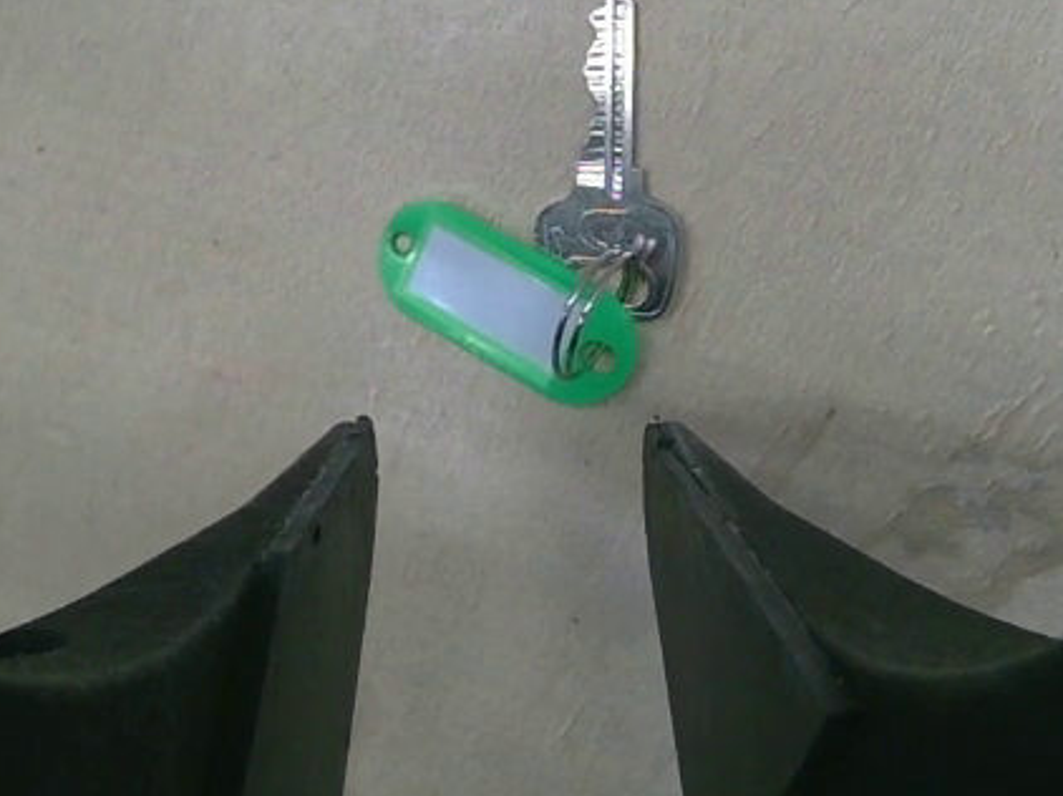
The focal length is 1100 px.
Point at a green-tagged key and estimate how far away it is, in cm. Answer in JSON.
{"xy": [492, 293], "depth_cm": 18.4}
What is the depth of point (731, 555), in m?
0.094
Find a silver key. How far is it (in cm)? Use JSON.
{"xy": [603, 217], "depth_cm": 18.0}
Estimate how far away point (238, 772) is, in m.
0.071
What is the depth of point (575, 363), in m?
0.178
